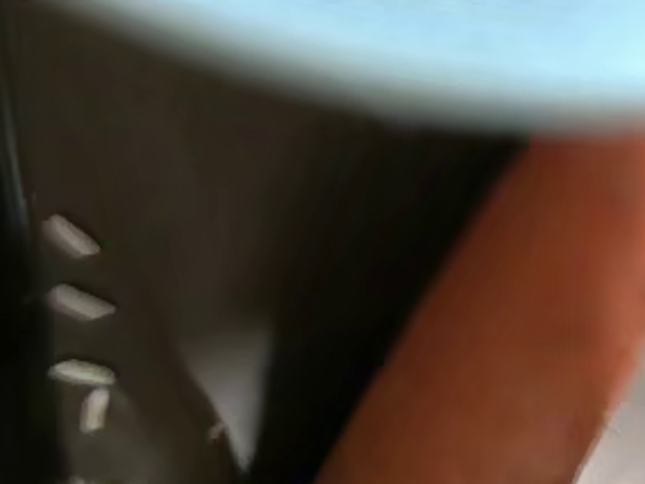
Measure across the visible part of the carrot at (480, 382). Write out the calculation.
Real size ~ 2.4 cm
Edges: (401, 339), (592, 443)
Size in the image = sqrt((592 - 401)**2 + (443 - 339)**2) = 217 px
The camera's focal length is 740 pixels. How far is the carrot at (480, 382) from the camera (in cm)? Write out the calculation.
Distance = focal length * real size / size in the image = 740 * 2.4 / 217 = 8.2 cm
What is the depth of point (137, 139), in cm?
7.8
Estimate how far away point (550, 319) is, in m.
0.077
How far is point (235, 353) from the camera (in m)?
0.090
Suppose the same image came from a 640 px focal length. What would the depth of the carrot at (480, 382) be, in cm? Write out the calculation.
Distance = focal length * real size / size in the image = 640 * 2.4 / 217 = 7.1 cm
